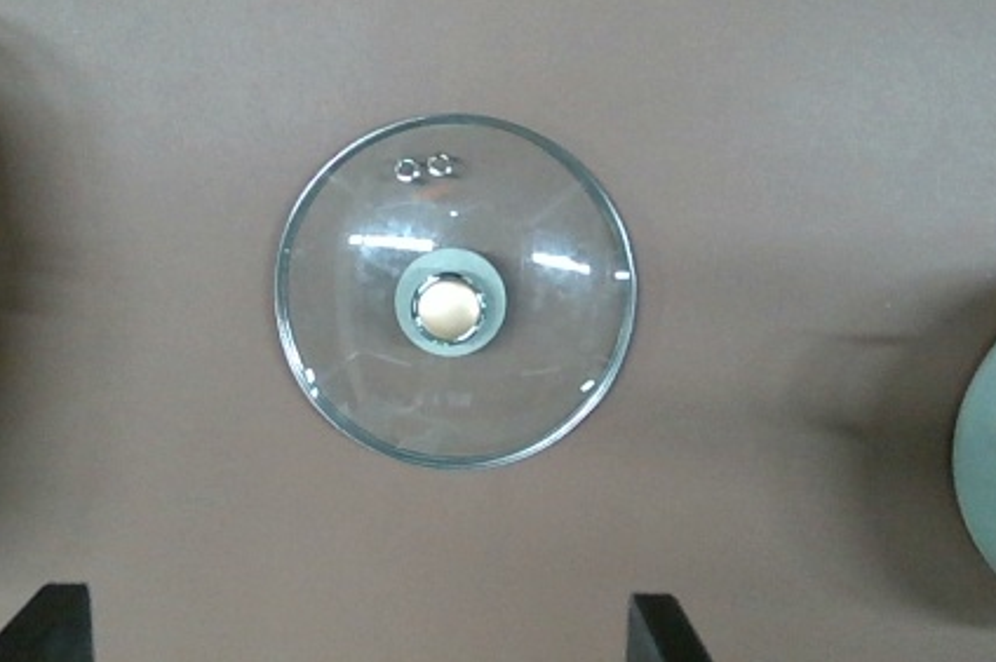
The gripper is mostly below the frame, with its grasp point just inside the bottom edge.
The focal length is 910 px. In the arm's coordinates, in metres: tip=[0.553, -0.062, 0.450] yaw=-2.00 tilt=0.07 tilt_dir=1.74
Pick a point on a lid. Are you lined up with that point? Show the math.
Lid: pixel (454, 271)
Spot straight below the gripper: (439, 318)
Error right in the picture: about 0.009 m
Error up in the picture: about 0.027 m
Picture right, in the arm's axes = (cos(yaw), sin(yaw)) = (cos(-2.00), sin(-2.00)) = (-0.416, -0.909)
Picture up, in the arm's axes = (-sin(yaw), cos(yaw)) = (0.909, -0.416)
Move = error right * picture right + error up * picture up = 0.009 * (-0.416, -0.909) + 0.027 * (0.909, -0.416) = (0.021, -0.019) m
Target = tip + move = (0.553, -0.062) + (0.021, -0.019) = (0.574, -0.081) m
Length of the move = sqrt(0.021^2 + (-0.019)^2) = 0.028 m
Lined up (within 0.02 m)? 0.028 >= 0.02, so no
